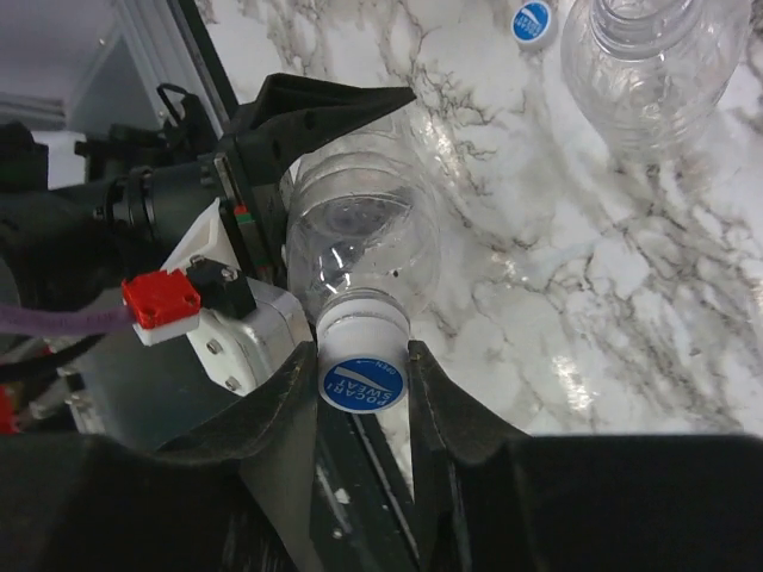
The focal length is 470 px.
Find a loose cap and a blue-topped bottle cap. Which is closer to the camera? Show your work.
Loose cap: at (531, 20), depth: about 32.6 cm
Blue-topped bottle cap: at (364, 384), depth: about 14.0 cm
Comparison: 14.0 < 32.6
Answer: blue-topped bottle cap
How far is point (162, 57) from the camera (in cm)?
56.8
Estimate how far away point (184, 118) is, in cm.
54.6
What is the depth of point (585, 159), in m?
0.33
